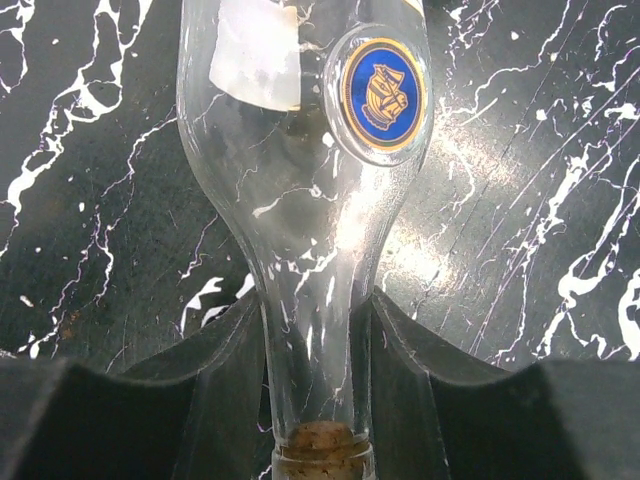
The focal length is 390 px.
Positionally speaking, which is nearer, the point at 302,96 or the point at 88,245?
the point at 302,96

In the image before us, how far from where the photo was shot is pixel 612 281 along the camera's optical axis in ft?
0.752

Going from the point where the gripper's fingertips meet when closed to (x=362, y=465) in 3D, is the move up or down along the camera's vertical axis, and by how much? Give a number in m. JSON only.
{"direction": "down", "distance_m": 0.044}

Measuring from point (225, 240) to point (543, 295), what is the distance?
0.598 feet

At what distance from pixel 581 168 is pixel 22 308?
31.5 cm

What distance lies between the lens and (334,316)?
11.3 cm

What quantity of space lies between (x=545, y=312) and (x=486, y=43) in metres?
0.159

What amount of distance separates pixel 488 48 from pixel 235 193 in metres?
0.193

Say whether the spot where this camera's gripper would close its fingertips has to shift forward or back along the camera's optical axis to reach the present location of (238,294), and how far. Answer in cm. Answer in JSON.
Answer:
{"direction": "forward", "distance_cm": 5.7}

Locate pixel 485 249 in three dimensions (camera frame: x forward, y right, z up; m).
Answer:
(0.221, 0.093, -0.003)

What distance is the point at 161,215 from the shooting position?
0.203 meters

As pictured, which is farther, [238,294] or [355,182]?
[238,294]

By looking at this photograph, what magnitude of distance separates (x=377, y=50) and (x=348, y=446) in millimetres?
110

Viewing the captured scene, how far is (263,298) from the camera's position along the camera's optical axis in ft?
0.421

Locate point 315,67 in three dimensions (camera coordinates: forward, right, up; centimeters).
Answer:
(10.2, -0.1, 4.6)

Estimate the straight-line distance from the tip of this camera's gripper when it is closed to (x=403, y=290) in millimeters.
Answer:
82

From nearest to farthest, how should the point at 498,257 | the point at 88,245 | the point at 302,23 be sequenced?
the point at 302,23
the point at 88,245
the point at 498,257

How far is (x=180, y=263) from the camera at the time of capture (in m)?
0.203

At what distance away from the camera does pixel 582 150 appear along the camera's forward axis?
22.9 centimetres

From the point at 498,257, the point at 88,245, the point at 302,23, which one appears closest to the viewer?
the point at 302,23

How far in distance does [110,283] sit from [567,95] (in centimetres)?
27.7

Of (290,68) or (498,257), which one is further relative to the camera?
(498,257)

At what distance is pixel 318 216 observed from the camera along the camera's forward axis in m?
0.108

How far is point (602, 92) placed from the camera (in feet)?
0.760

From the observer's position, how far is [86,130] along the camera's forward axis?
0.656ft

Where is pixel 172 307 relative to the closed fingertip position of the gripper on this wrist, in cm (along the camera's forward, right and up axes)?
(5.3, -7.5, -1.3)

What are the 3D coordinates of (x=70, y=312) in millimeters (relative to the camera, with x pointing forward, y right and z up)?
(197, -127, -35)
